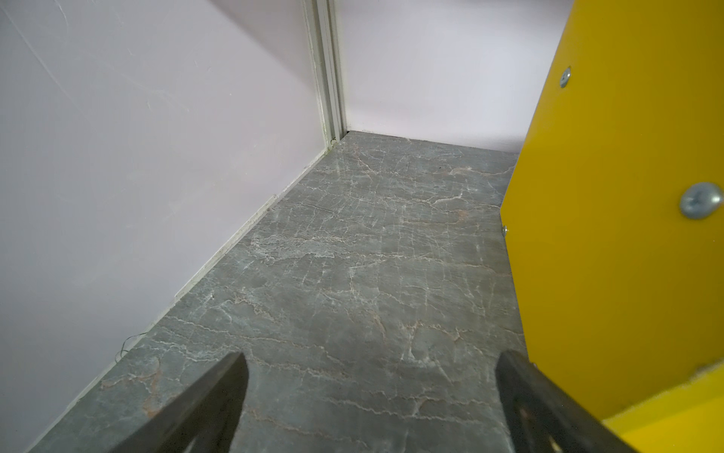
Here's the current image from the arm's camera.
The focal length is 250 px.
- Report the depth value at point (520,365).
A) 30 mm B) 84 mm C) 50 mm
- B
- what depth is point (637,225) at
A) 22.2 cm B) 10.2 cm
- B
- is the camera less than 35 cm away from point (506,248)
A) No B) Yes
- B
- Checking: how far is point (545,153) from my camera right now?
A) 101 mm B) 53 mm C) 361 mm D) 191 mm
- D
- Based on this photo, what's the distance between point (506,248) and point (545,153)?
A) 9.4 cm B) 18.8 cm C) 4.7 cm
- A
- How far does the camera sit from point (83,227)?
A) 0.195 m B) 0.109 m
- A
